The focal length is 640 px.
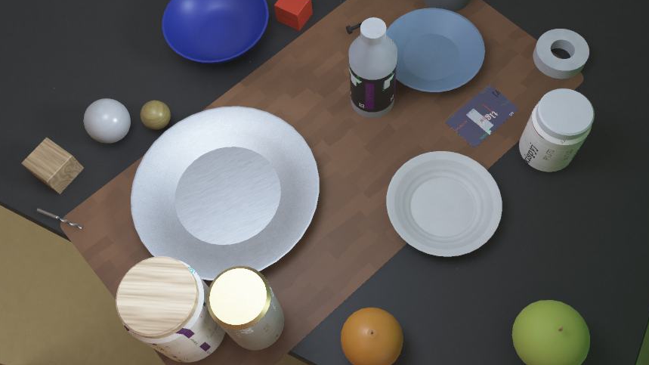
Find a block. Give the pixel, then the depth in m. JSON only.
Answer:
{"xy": [53, 165], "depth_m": 0.815}

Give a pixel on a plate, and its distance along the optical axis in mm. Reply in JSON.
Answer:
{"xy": [436, 49], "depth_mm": 894}

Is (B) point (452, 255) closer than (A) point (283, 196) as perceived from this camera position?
Yes

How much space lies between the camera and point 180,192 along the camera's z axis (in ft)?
2.710

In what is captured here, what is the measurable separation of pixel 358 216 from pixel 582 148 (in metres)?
0.303

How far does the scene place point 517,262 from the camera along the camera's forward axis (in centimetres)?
76.5

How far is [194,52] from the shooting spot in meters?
0.912

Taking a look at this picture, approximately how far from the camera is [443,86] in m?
0.853

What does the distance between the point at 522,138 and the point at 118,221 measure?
52.5 centimetres

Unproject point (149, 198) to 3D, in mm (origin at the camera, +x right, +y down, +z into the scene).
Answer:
(-224, 20, 813)

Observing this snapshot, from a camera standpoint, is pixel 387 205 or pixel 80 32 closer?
pixel 387 205

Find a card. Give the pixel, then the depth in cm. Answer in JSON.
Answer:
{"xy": [481, 115], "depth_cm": 84.9}

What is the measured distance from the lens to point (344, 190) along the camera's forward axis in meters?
0.817

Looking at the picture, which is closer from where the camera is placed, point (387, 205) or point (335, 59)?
point (387, 205)

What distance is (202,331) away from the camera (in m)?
0.664

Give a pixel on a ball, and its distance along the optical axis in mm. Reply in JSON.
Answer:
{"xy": [155, 115], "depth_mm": 841}

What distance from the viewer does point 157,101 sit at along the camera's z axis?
33.52 inches

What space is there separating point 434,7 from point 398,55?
0.330 feet

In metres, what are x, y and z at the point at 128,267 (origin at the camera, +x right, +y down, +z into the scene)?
(-0.245, 0.106, 0.791)

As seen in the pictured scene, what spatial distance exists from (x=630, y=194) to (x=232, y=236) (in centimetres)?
49.8

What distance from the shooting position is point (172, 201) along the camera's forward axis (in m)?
0.820
